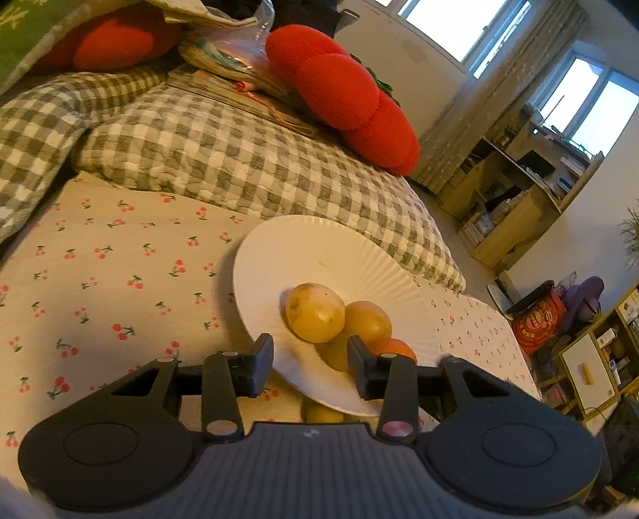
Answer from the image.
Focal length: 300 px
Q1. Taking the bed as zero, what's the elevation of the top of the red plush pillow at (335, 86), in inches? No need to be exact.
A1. 8 inches

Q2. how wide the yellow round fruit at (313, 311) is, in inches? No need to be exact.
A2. 2 inches

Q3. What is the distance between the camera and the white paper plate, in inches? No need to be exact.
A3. 11 inches

